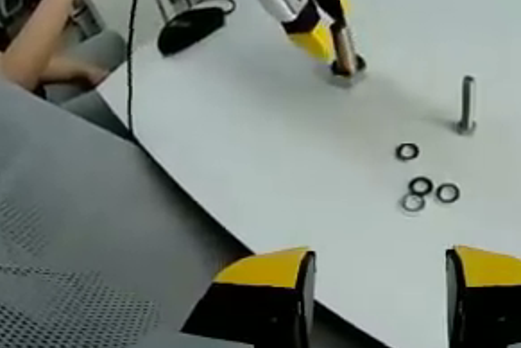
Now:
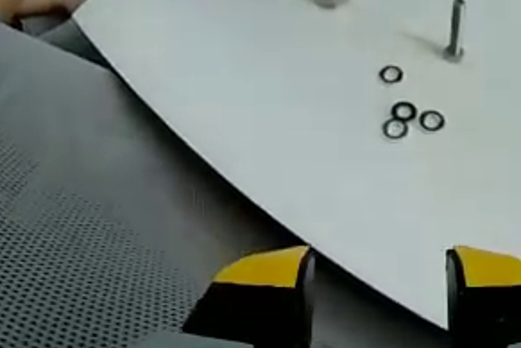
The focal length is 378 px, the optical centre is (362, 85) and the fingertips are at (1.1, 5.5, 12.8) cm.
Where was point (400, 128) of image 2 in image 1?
[417, 201]
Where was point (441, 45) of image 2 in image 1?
[454, 121]
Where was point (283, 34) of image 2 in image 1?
[303, 116]
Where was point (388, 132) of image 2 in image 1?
[406, 206]
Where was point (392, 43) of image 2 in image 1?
[408, 121]
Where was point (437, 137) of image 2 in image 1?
[454, 207]
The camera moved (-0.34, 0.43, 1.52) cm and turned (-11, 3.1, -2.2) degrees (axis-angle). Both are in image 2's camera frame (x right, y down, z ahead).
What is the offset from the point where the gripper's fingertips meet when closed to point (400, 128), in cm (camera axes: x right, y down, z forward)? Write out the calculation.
Match in image 1: (417, 201)
Lens distortion: small
With the camera's turn undone = (417, 201) rotated by (11, -3.1, 2.2) degrees = (392, 126)
Shift in x = 392 − 400 = -8 px, too small to triangulate
Estimated depth ≈ 27.4 cm
Right of the camera = (x − centre x) × depth / focal length = (400 − 362) × 27.4 / 378 = 2.8 cm
Down from the camera = (y − centre y) × depth / focal length = (128 − 85) × 27.4 / 378 = 3.1 cm
From the fingertips = (right, down, depth) − fingertips = (2.8, 3.1, 27.4) − (1.1, 5.5, 12.8) = (1.7, -2.4, 14.6) cm
Between the fingers? no
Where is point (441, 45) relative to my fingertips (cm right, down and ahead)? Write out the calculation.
Match in image 1: (454, 121)
Lens distortion: small
With the camera's turn undone = (454, 121) rotated by (11, -3.1, 2.2) degrees = (432, 51)
Shift in x = 432 − 441 = -9 px, too small to triangulate
Estimated depth ≈ 31.5 cm
Right of the camera = (x − centre x) × depth / focal length = (441 − 362) × 31.5 / 378 = 6.6 cm
Down from the camera = (y − centre y) × depth / focal length = (45 − 85) × 31.5 / 378 = -3.3 cm
From the fingertips = (right, down, depth) − fingertips = (6.6, -3.3, 31.5) − (1.1, 5.5, 12.8) = (5.5, -8.8, 18.7) cm
Between the fingers? no
